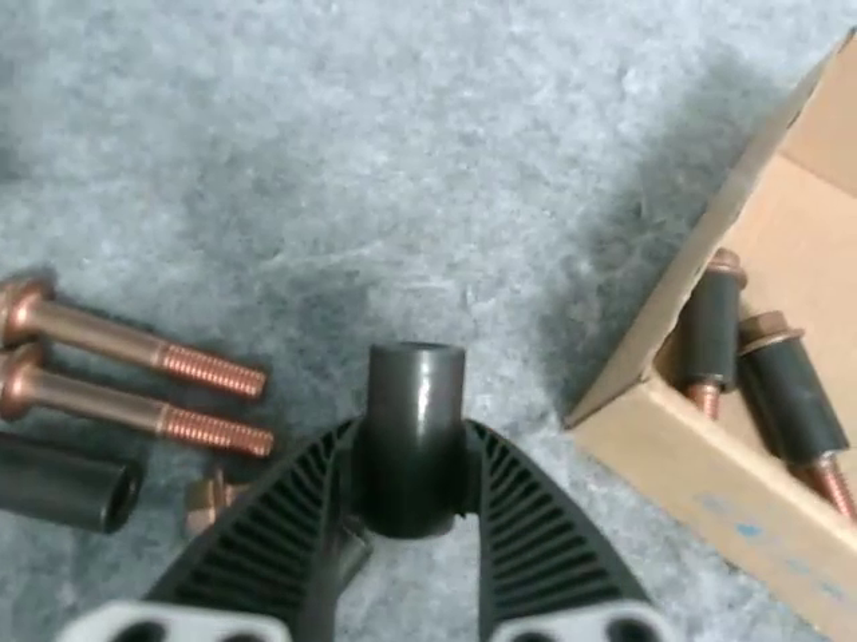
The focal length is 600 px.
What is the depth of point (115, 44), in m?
0.198
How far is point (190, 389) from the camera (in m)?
0.162
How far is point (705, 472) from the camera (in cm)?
13.7
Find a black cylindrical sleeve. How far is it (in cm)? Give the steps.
Position in the image: (417, 401)
Edge pixels: (356, 440), (465, 440)
Size in the image = 465 - 356 = 109 px
Actual size ≈ 2.2 cm
Distance = focal length × actual size / size in the image = 600 × 2.2 / 109 = 12.1 cm
